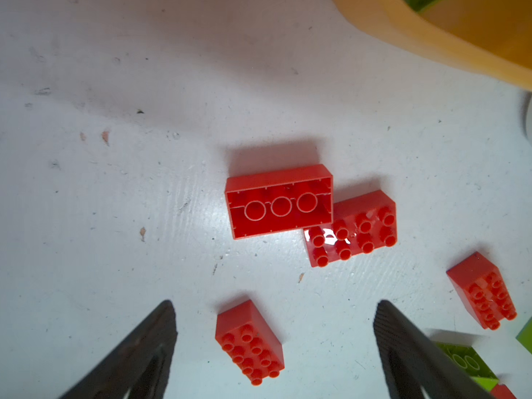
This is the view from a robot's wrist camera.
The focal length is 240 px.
Under 200 mm from my fingertips to the red lego at (245, 337)?
(A) No (B) Yes
-> B
